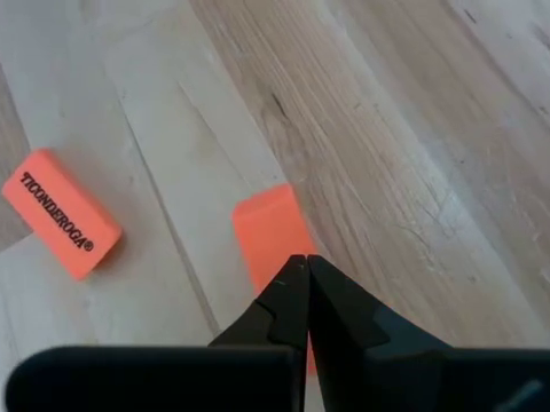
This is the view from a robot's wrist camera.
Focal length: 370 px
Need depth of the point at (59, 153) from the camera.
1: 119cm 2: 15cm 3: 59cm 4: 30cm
2: 15cm
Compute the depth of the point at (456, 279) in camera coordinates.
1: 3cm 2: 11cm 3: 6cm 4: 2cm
2: 11cm
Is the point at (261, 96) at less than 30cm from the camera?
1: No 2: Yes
2: Yes
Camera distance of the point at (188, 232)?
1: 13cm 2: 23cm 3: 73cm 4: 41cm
1: 13cm
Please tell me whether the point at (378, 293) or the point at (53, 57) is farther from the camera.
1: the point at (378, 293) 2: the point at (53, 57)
2: the point at (53, 57)
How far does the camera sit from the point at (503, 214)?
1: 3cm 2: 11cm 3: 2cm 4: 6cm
2: 11cm
